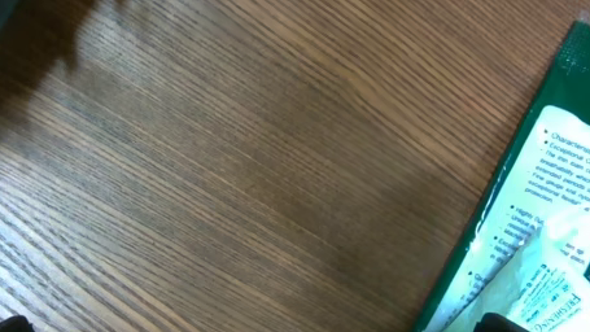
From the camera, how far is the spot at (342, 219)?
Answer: Around 18.8 centimeters
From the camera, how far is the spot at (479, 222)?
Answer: Around 18.9 centimeters
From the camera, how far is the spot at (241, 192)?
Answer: Around 18.3 centimeters
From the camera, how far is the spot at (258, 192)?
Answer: Around 18.4 centimeters
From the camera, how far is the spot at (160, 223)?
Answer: Around 17.9 centimeters
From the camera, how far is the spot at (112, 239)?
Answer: Around 17.7 centimeters
